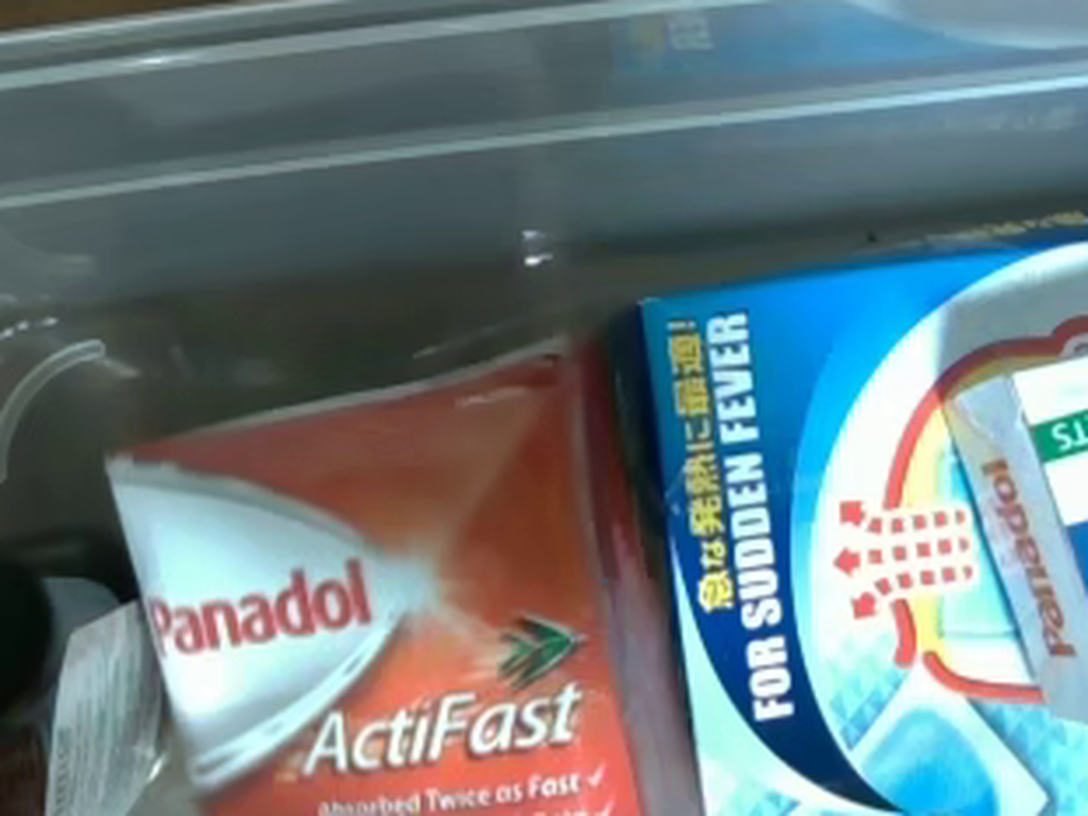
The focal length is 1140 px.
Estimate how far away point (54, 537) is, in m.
0.203
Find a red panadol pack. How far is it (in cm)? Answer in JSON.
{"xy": [379, 537], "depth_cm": 16.1}
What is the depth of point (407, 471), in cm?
16.1
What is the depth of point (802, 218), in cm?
19.8
